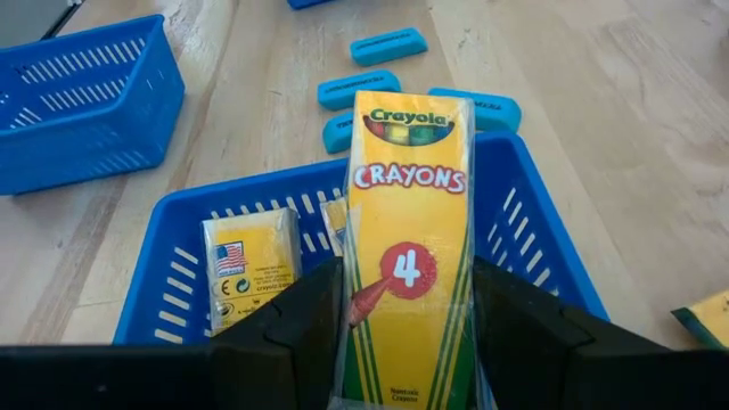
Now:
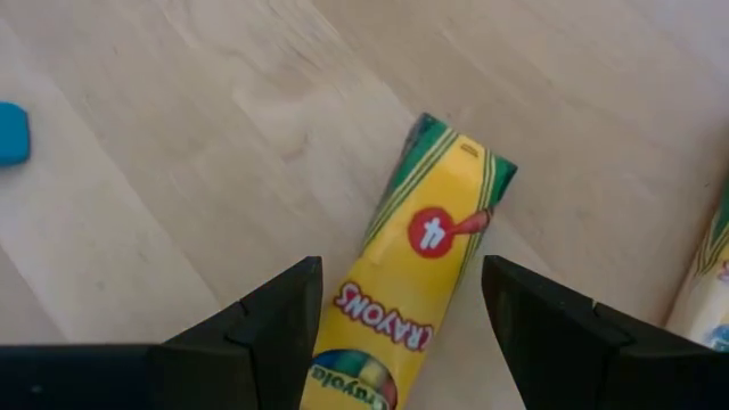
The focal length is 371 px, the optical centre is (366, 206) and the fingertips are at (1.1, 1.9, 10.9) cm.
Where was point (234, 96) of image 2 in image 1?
[665, 148]
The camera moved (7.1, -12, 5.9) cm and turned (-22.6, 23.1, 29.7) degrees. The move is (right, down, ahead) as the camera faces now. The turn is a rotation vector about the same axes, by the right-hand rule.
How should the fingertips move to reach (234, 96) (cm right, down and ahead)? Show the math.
In image 1: (665, 148)
Lens distortion: small
With the camera's turn undone = (665, 148) rotated by (22.6, -23.1, -29.7) degrees = (410, -101)
Disparity in y = -101 - 96 = -197 px
Pixels from centre = -101 - 206 = -307 px
Depth = (focal length * move down - pixels from centre * move ahead) / disparity = (371 * (-12) - (-307) * 5.9) / (-197) = (-4452 - (-1811.3)) / (-197) = -2640.7 / (-197) = 13.4 cm
Right of the camera = (x - centre x) * depth / focal length = (234 - 366) * 13.4 / 371 = -4.8 cm
Down from the camera = (y - centre y) * depth / focal length = (96 - 206) * 13.4 / 371 = -4.0 cm
From the fingertips = (right, down, depth) - fingertips = (-4.8, -4.0, 13.4) - (1.1, 1.9, 10.9) = (-5.9, -5.9, 2.5) cm
Is that point where the fingertips would close? no
